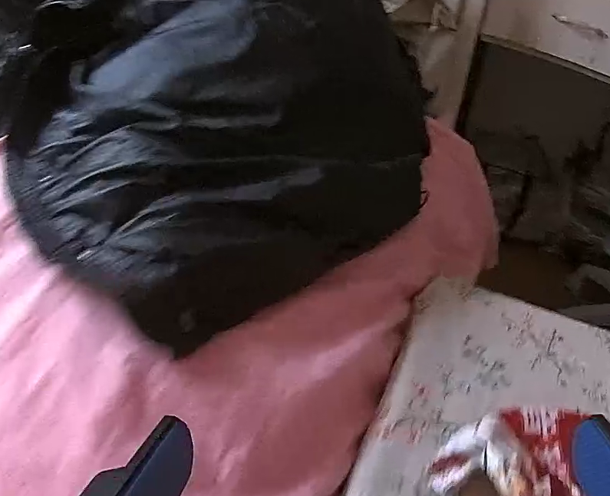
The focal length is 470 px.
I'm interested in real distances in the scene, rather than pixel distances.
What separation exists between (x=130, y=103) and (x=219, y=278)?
189 millimetres

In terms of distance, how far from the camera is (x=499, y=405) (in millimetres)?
288

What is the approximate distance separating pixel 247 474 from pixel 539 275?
1.208 m

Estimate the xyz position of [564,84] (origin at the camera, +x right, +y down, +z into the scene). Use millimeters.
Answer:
(811, -552, 1298)

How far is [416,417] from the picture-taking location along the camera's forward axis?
0.274 m

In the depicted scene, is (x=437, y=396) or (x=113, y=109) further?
(x=113, y=109)

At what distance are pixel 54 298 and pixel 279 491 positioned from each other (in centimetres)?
17.9

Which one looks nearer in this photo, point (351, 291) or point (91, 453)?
point (91, 453)

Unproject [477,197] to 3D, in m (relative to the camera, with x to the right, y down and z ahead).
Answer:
(0.223, -0.068, 0.586)

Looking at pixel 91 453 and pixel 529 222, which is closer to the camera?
pixel 91 453

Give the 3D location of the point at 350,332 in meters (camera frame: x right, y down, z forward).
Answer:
(0.029, 0.054, 0.302)

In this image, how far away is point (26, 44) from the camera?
44.2cm

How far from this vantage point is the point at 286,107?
0.370m

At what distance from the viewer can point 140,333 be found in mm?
237

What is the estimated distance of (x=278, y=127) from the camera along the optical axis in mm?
365

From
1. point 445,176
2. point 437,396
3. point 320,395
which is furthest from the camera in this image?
point 445,176

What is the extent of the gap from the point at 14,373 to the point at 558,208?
137.9cm

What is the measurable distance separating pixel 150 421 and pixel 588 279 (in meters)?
1.236

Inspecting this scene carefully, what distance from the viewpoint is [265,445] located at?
8.72 inches

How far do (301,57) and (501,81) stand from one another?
126.1cm

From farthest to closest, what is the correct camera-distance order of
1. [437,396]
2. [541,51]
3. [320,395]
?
[541,51] > [437,396] > [320,395]

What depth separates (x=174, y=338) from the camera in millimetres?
242

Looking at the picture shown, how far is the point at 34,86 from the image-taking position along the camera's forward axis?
41.9 centimetres
